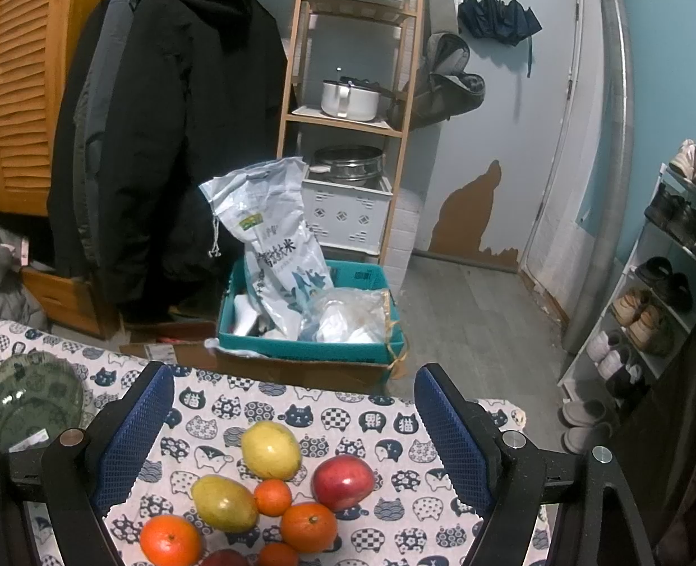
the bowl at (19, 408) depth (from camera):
32.4 centimetres
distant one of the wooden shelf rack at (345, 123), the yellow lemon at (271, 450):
the wooden shelf rack
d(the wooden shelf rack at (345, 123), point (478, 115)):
101.5 centimetres
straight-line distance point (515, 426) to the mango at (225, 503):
42.8 centimetres
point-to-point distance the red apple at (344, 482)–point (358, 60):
106.4 centimetres
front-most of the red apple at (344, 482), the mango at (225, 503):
the mango
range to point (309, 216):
82.2 centimetres
